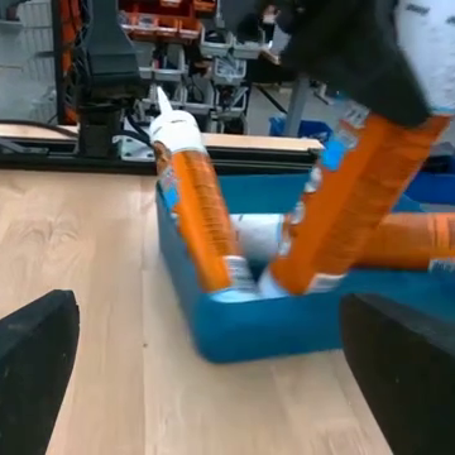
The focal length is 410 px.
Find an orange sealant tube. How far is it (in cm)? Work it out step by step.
Pixel: (187, 178)
Endpoints: (169, 206), (218, 188)
Size in the image = √((218 - 169)² + (206 - 188)²) = 52 px
Real size ≈ 4.2 cm
Distance from the camera = focal length × real size / size in the image = 410 × 4.2 / 52 = 33.1 cm
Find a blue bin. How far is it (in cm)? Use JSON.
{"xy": [446, 187], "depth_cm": 238.2}
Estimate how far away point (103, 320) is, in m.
0.32
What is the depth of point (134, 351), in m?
0.30
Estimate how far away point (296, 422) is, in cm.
25.9
